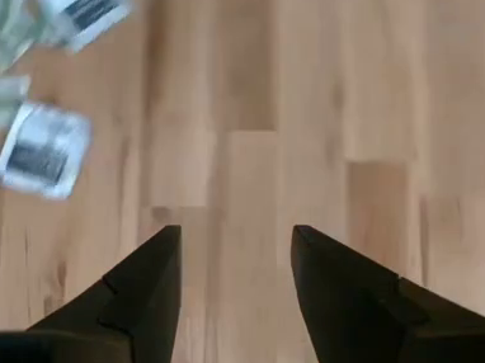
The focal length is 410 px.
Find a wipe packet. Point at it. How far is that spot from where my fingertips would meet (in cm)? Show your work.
Where the fingertips would meet: pixel (241, 240), depth ~ 10.9 cm
Wipe packet: pixel (38, 164), depth ~ 26.7 cm
Ahead = object depth - fingertip depth = 26.7 - 10.9 = 15.8 cm
Right of the fingertips ~ -11.6 cm
Down from the fingertips ~ -2.2 cm
Straight-line distance = sqrt(ahead**2 + right**2 + down**2) = sqrt(15.8**2 + (-11.6)**2 + (-2.2)**2) = 19.7 cm
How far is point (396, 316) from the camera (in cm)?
6.1
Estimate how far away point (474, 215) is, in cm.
25.1
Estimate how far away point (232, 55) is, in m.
0.28
